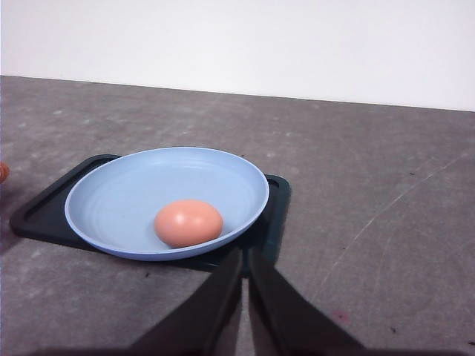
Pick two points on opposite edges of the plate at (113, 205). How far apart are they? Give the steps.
True span ~ 18.8 cm
Opposite edges: (65, 213), (268, 194)
Span in the image = sqrt((268 - 65)**2 + (213 - 194)**2) = 204 px
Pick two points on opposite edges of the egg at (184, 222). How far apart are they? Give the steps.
True span ~ 5.7 cm
Opposite edges: (155, 229), (219, 214)
Span in the image = sqrt((219 - 155)**2 + (229 - 214)**2) = 66 px
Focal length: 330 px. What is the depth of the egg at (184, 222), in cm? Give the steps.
Depth = focal length * true span / span in the image = 330 * 5.7 / 66 = 28.5 cm
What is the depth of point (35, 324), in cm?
24.2
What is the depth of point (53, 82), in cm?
79.0
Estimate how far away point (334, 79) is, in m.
0.690
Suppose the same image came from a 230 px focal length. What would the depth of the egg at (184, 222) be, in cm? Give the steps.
Depth = focal length * true span / span in the image = 230 * 5.7 / 66 = 19.9 cm
